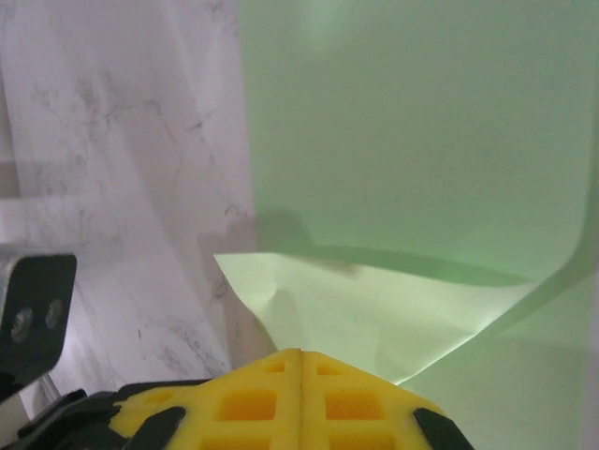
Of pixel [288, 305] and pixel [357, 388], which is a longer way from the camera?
Pixel [288, 305]
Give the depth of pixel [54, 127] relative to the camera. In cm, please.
About 31.5 cm
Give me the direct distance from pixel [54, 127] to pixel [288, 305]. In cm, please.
About 29.9 cm
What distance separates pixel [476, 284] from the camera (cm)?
About 8.4 cm
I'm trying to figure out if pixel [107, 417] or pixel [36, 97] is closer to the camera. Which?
Pixel [107, 417]
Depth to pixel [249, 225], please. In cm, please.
About 14.2 cm
